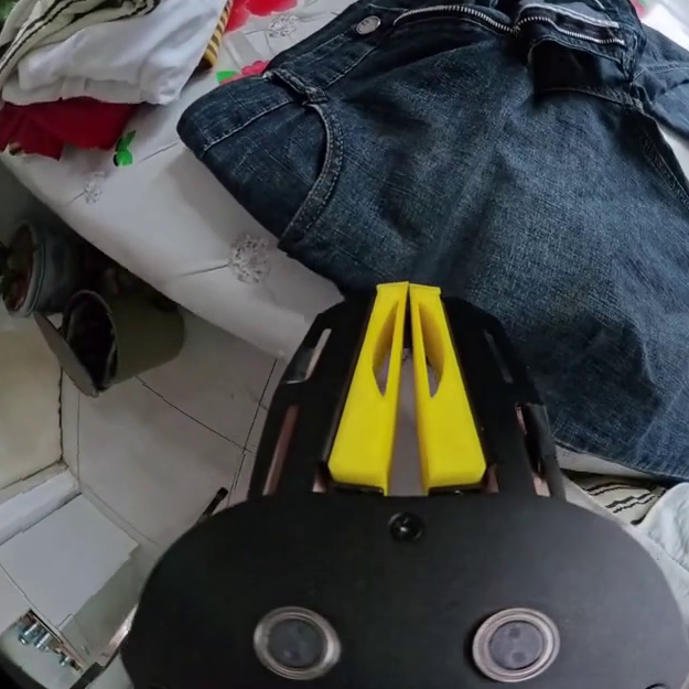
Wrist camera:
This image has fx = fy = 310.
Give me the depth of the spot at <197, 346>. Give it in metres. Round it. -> Approximately 1.29 m.
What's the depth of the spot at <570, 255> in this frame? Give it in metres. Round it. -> Its depth is about 0.18 m.
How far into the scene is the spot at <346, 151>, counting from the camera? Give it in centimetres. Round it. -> 20 cm.
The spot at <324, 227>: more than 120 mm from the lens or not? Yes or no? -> Yes
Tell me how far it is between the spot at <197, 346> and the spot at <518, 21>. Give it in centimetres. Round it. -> 142 cm
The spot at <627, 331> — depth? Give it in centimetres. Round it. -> Depth: 17 cm.
